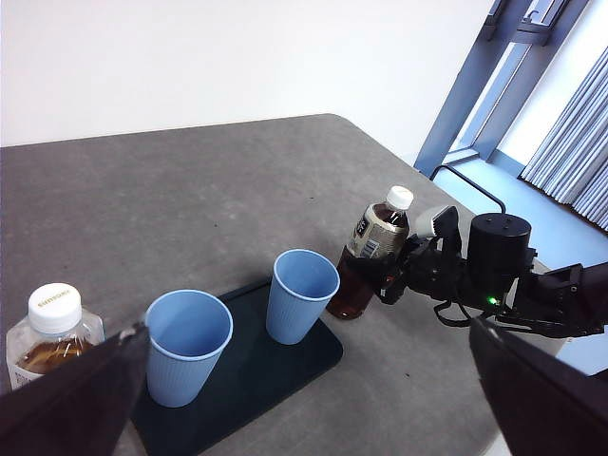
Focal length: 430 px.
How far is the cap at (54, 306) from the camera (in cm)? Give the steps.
Actual span ~ 3.2 cm
Endpoints: (54, 283), (54, 332)
Span in the image = 332 - 283 = 49 px
Distance from the camera = focal length * actual span / span in the image = 430 * 3.2 / 49 = 28.1 cm
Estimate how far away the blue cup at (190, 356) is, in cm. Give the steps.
Actual span ~ 11.9 cm
Endpoints: (187, 289), (192, 399)
Span in the image = sqrt((192 - 187)**2 + (399 - 289)**2) = 110 px
Distance from the camera = focal length * actual span / span in the image = 430 * 11.9 / 110 = 46.5 cm
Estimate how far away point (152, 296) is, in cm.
57.0
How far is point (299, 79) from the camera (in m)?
1.070
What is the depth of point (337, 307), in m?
0.628
